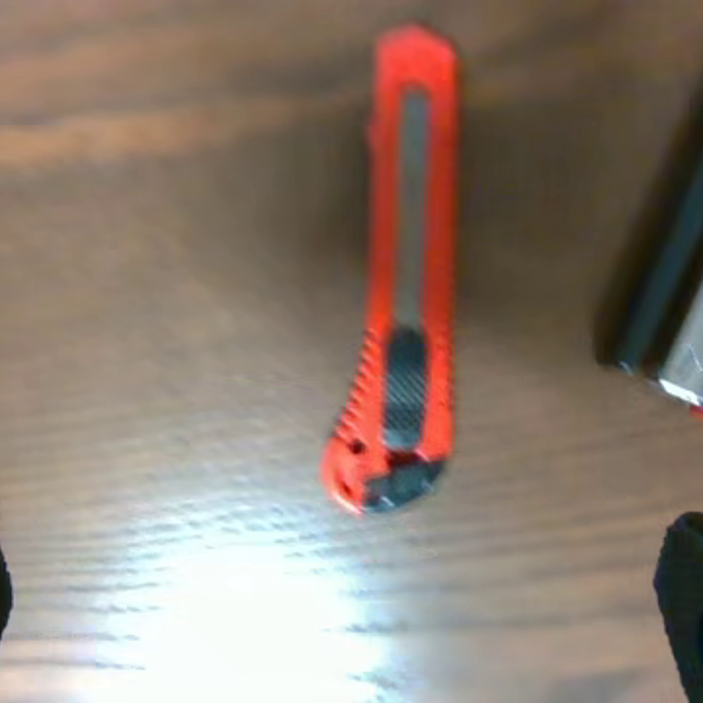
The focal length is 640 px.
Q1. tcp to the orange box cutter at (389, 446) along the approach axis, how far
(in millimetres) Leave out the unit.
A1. 90

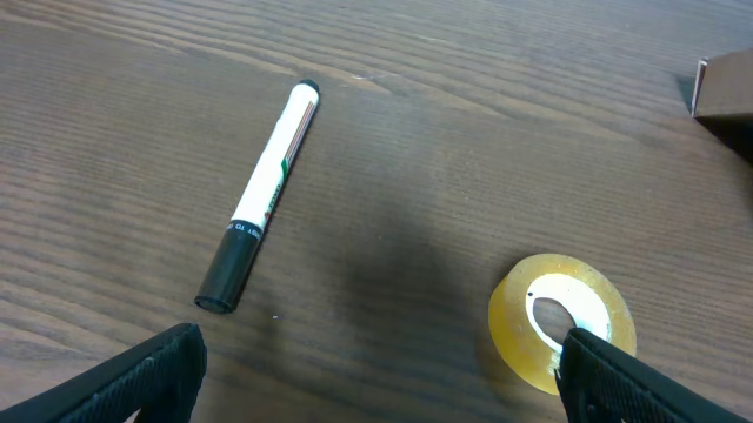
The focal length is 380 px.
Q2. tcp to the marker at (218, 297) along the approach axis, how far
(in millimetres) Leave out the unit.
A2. 52

